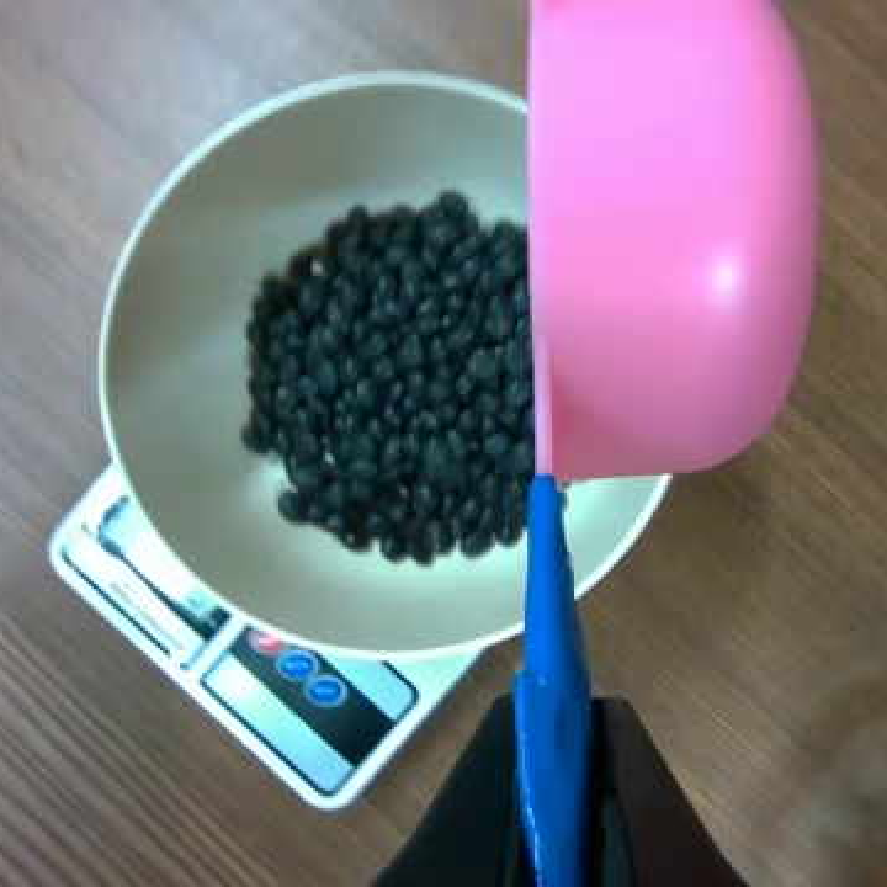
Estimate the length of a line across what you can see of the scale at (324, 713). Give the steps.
Real span ≈ 15.5 cm
Edge pixels: (50, 555), (409, 734)
Span in pixels = √((409 − 50)² + (734 − 555)²) = 401 px
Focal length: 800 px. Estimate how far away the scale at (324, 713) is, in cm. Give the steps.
Depth = focal length × real span / span in pixels = 800 × 15.5 / 401 = 30.9 cm
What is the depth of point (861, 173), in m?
0.34
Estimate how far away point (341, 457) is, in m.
0.27
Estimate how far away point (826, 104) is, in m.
0.34
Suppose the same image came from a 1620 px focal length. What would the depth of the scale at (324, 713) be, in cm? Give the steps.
Depth = focal length × real span / span in pixels = 1620 × 15.5 / 401 = 62.6 cm
